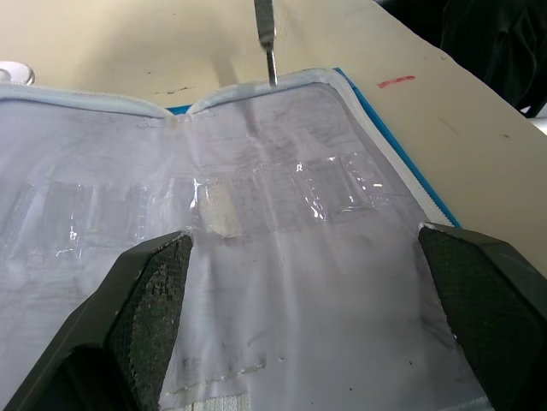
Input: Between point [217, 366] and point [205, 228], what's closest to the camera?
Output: point [217, 366]
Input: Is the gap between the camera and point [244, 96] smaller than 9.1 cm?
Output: no
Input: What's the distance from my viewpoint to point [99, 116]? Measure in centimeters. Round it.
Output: Depth: 16 cm.
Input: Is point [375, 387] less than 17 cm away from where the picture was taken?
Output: yes
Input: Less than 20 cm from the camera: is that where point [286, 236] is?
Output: yes
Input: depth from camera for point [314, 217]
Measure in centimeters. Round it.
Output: Depth: 11 cm.
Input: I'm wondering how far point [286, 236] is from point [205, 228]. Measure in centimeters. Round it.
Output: My estimate is 3 cm.
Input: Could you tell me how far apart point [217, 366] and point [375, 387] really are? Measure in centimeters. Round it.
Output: Around 4 cm, point to point.
